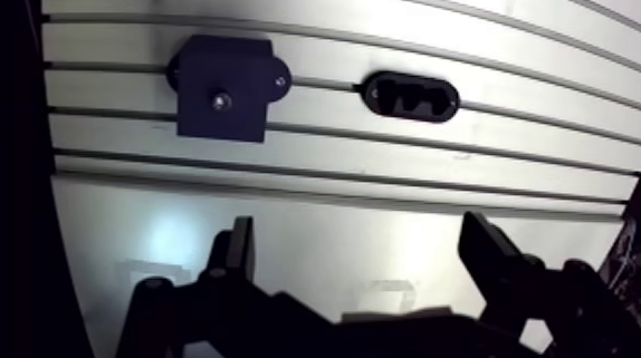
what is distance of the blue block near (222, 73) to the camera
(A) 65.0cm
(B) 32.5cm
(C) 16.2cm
(B) 32.5cm
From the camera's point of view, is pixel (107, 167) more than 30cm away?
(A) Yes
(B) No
(A) Yes
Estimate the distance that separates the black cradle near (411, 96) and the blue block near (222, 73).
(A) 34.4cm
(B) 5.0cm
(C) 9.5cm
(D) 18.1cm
(D) 18.1cm
